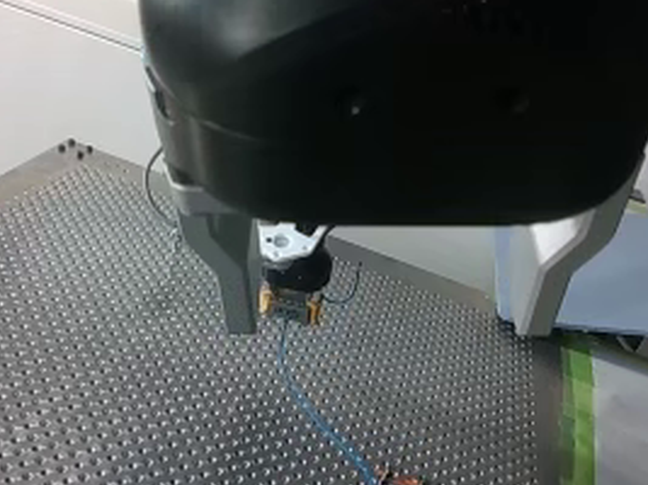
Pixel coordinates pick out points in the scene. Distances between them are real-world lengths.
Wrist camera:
The direct distance between the spot at pixel <161, 217> and the spot at pixel <98, 10> works out to 69.7 cm.
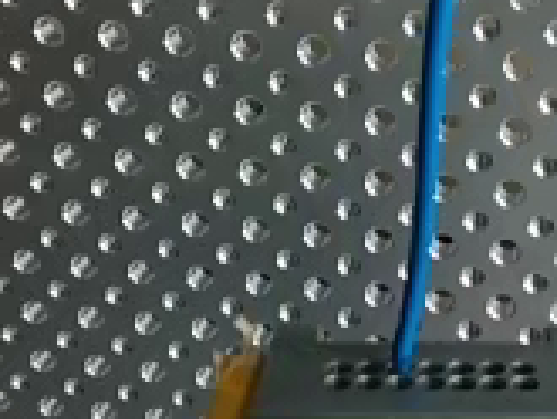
The direct distance between the spot at pixel <464, 197> and the spot at pixel <514, 282> works out to 3.3 cm.
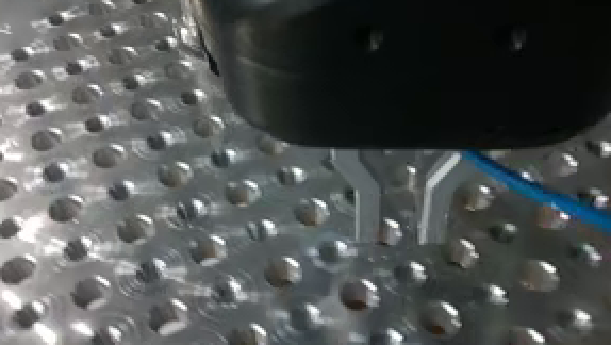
The direct distance between the spot at pixel <522, 322> and the spot at pixel <79, 9> works out to 35.8 cm.
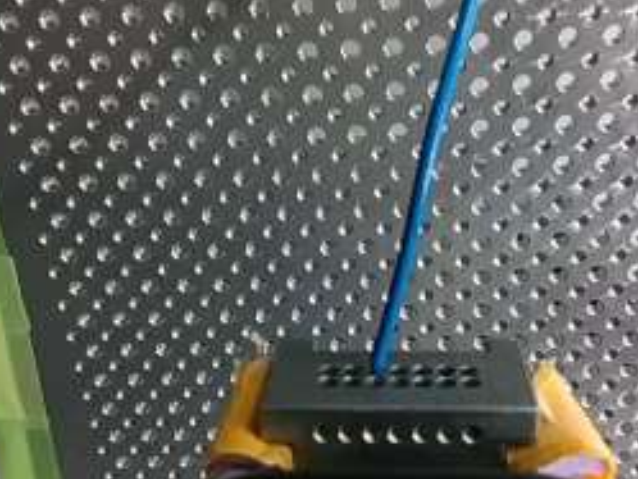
The direct distance between the spot at pixel <52, 375> and the spot at pixel <221, 347> works out to 10.3 cm.
